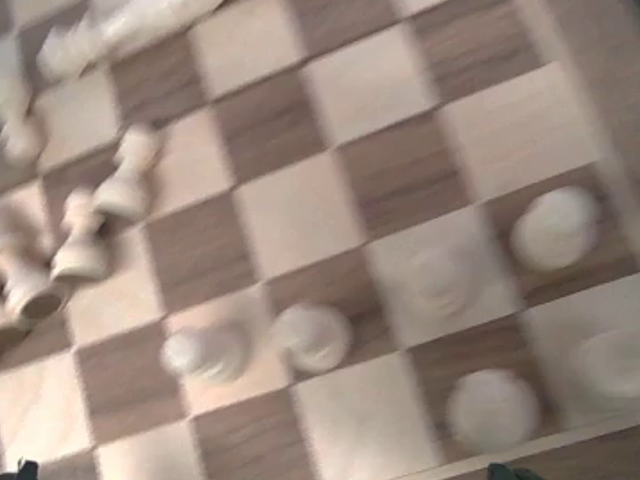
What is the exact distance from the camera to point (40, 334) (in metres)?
0.206

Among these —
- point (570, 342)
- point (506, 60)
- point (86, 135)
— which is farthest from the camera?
point (86, 135)

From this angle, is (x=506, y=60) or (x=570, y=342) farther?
(x=506, y=60)

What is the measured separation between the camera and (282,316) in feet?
0.589

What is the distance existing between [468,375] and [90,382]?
4.18 inches

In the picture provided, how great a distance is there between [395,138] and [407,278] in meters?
0.039

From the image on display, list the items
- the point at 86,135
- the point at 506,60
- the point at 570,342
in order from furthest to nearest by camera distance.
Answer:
1. the point at 86,135
2. the point at 506,60
3. the point at 570,342

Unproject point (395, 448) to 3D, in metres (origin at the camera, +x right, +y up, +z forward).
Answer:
(0.019, -0.052, 0.176)

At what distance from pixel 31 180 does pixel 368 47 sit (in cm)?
11.4

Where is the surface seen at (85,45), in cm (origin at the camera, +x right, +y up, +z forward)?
(-7.3, 6.0, 21.3)

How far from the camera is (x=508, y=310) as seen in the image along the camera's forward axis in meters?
0.179

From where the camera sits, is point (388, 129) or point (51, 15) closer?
point (388, 129)

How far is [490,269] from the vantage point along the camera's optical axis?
18.3 cm

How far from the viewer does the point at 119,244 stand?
208 millimetres

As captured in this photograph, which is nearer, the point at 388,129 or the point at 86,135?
the point at 388,129

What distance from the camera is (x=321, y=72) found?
207 millimetres

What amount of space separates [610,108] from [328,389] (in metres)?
0.101

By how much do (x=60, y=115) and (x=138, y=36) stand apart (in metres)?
0.037

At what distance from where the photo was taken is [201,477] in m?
0.185

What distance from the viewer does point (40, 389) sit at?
0.662 feet

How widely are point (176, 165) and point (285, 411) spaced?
0.080 metres

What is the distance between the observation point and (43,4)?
239mm

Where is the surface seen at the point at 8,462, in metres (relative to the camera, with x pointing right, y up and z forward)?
(-0.093, -0.067, 0.198)
